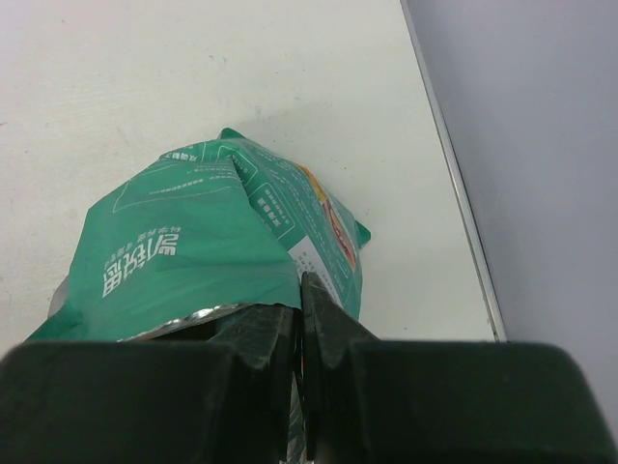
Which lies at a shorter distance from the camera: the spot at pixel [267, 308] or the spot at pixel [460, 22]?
The spot at pixel [267, 308]
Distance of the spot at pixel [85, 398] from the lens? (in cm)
~3.0 centimetres
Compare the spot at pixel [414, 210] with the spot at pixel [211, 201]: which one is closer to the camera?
The spot at pixel [211, 201]
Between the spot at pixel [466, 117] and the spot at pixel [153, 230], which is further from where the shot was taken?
The spot at pixel [466, 117]
